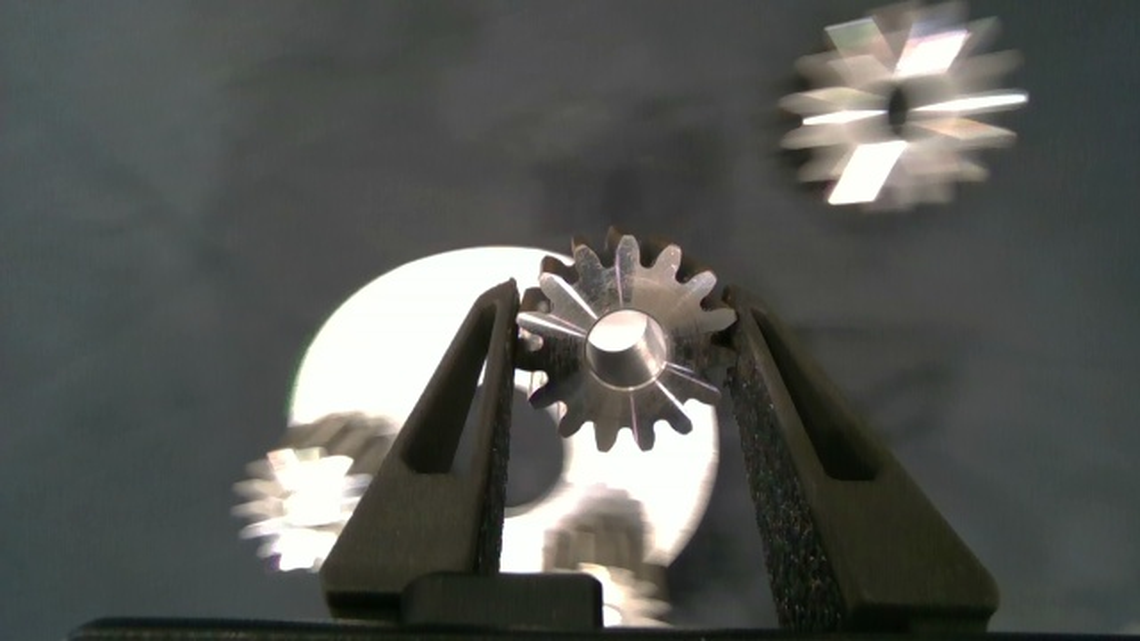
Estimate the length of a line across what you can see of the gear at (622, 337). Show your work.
Actual size: about 4.0 cm
Opposite edges: (599, 447), (641, 250)
Size in pixels = sqrt((641 - 599)^2 + (447 - 250)^2) = 201 px
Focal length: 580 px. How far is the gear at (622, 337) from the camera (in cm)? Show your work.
Depth = focal length * actual size / size in pixels = 580 * 4.0 / 201 = 11.5 cm
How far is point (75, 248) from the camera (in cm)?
19.6
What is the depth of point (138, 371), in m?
0.206
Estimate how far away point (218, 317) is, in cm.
20.0
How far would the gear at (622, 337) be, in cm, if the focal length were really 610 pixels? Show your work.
Depth = focal length * actual size / size in pixels = 610 * 4.0 / 201 = 12.1 cm
